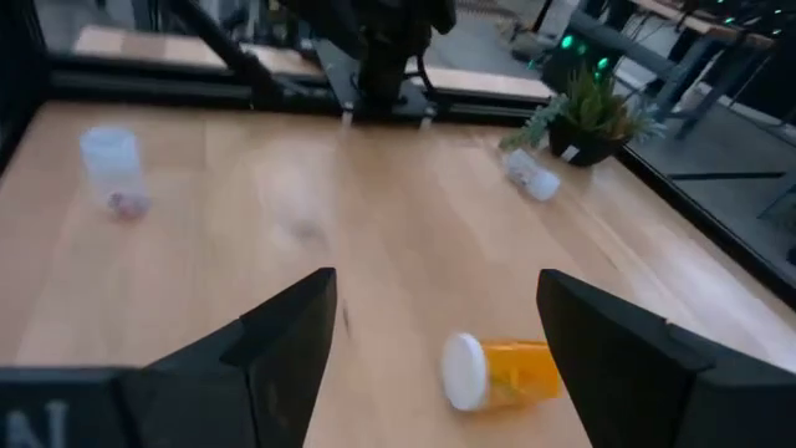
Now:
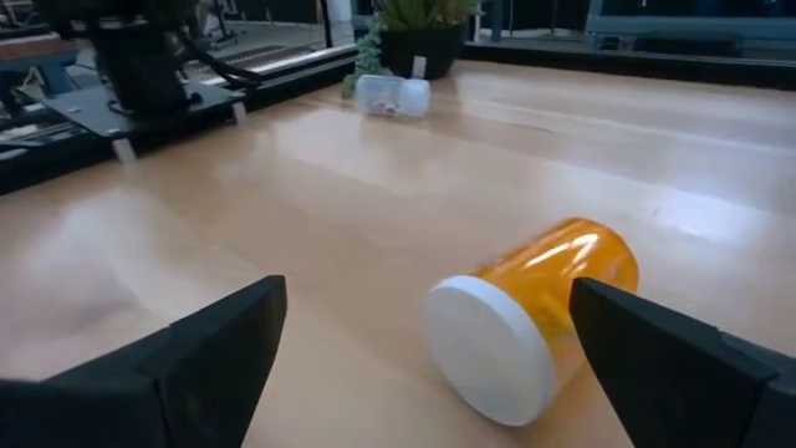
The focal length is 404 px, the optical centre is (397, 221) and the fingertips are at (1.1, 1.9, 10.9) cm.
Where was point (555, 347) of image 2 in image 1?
[492, 393]
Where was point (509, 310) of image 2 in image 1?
[481, 367]
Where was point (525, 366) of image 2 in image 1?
[474, 391]
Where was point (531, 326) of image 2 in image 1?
[485, 380]
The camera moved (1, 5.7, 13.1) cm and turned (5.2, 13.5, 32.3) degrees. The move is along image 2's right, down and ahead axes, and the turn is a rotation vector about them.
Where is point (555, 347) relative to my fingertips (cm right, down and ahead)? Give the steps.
Match in image 1: (492, 393)
Lens distortion: small
Without the rotation = (492, 393) rotated by (-5.2, -13.5, -32.3) degrees = (487, 374)
Disparity in x = 487 − 555 = -68 px
Pixels from centre = 487 − 397 = 90 px
Depth = (focal length × move right − pixels from centre × move ahead) ÷ disparity = (404 × 1 − 90 × 13.1) ÷ (-68) = (404 − 1179) ÷ (-68) = -775 ÷ (-68) = 11.4 cm
Right of the camera = (x − centre x) × depth ÷ focal length = (555 − 397) × 11.4 ÷ 404 = 4.5 cm
Down from the camera = (y − centre y) × depth ÷ focal length = (347 − 221) × 11.4 ÷ 404 = 3.6 cm
Offset = (right, down, depth) − fingertips = (4.5, 3.6, 11.4) − (1.1, 1.9, 10.9) = (3.4, 1.7, 0.5) cm
If I closed now, would that point be between the fingertips? maybe
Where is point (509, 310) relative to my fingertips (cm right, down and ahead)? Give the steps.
Match in image 1: (481, 367)
Lens distortion: small
Without the rotation = (481, 367) rotated by (-5.2, -13.5, -32.3) degrees = (464, 359)
Disparity in y = 359 − 310 = 49 px
Pixels from centre = 359 − 221 = 138 px
Depth = (focal length × move down − pixels from centre × move ahead) ÷ disparity = (404 × 5.7 − 138 × 13.1) ÷ 49 = (2302.8 − 1807.8) ÷ 49 = 495 ÷ 49 = 10.1 cm
Right of the camera = (x − centre x) × depth ÷ focal length = (509 − 397) × 10.1 ÷ 404 = 2.8 cm
Down from the camera = (y − centre y) × depth ÷ focal length = (310 − 221) × 10.1 ÷ 404 = 2.2 cm
Offset = (right, down, depth) − fingertips = (2.8, 2.2, 10.1) − (1.1, 1.9, 10.9) = (1.7, 0.3, -0.8) cm
If I closed now, would that point be between the fingertips? yes
